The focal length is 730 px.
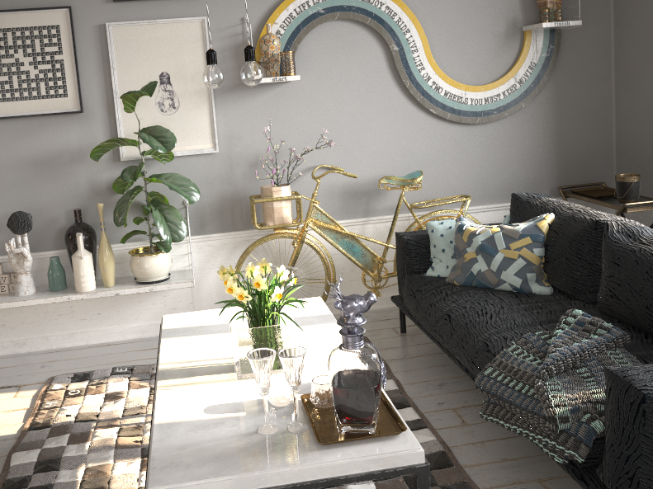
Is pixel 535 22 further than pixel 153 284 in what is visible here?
Yes

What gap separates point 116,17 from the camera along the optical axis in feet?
13.4

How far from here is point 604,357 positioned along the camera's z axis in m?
2.57

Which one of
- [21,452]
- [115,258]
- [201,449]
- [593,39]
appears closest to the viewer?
[201,449]

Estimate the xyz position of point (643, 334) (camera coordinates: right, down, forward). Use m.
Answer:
(1.21, 0.34, 2.89)

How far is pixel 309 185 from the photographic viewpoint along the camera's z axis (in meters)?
4.51

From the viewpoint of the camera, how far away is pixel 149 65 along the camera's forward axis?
4159mm

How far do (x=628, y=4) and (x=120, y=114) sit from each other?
317cm

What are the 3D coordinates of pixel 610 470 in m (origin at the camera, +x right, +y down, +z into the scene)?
(0.81, 0.64, 2.19)

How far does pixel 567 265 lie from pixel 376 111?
1.65m

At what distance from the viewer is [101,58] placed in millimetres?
4120

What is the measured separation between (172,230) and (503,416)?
7.14 feet

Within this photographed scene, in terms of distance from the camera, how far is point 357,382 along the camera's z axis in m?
1.98

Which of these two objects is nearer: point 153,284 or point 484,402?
point 484,402

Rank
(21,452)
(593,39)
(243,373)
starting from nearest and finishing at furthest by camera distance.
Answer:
1. (243,373)
2. (21,452)
3. (593,39)

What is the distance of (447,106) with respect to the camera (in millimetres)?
4542

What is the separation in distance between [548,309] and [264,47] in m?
2.14

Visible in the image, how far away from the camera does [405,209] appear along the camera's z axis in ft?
15.3

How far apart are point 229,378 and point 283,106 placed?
2.30m

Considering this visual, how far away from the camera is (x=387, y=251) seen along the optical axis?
4481mm

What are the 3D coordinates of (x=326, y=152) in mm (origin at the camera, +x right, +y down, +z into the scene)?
(0, -572, 4491)

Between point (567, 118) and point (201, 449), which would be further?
point (567, 118)

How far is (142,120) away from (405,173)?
5.43 feet
